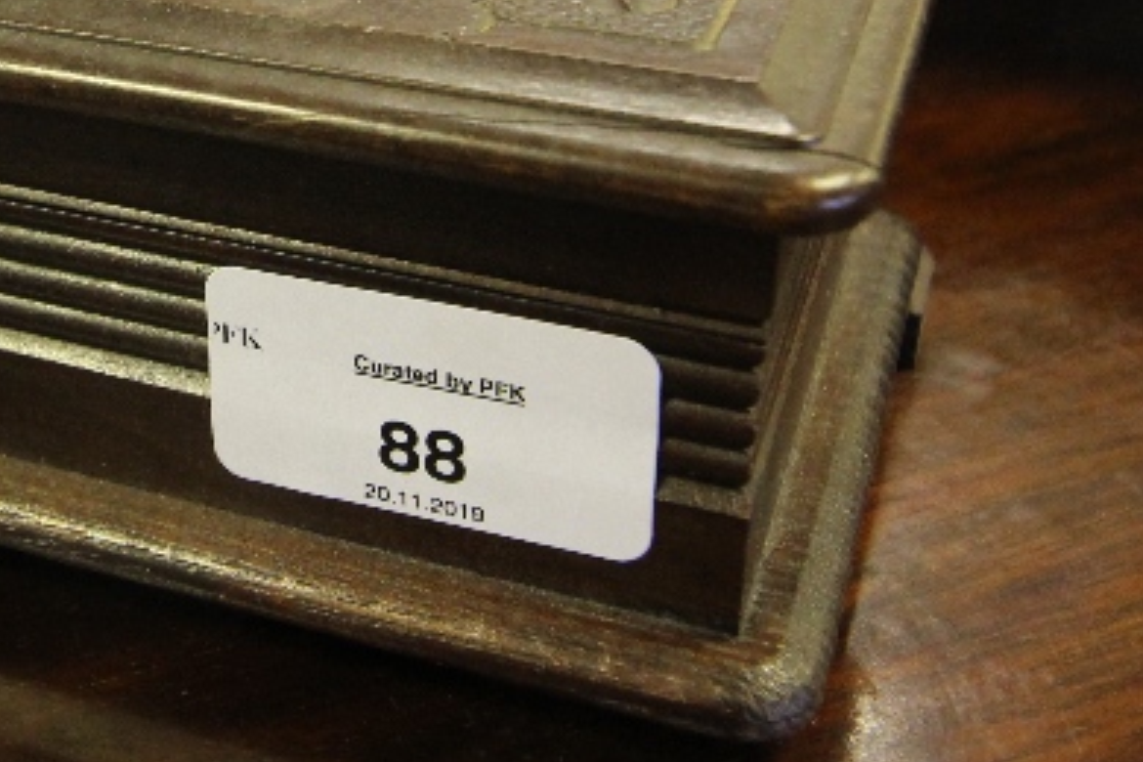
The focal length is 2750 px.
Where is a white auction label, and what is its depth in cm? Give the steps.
Location: (438, 414)
Edges: (209, 350), (655, 473)
Apparent size = sqrt((655 - 209)**2 + (473 - 350)**2) = 463 px
True size ~ 6.0 cm
Depth = focal length * true size / apparent size = 2750 * 6.0 / 463 = 35.6 cm
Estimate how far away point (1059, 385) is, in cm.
43.0
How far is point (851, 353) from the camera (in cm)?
40.4
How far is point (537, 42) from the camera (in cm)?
34.4
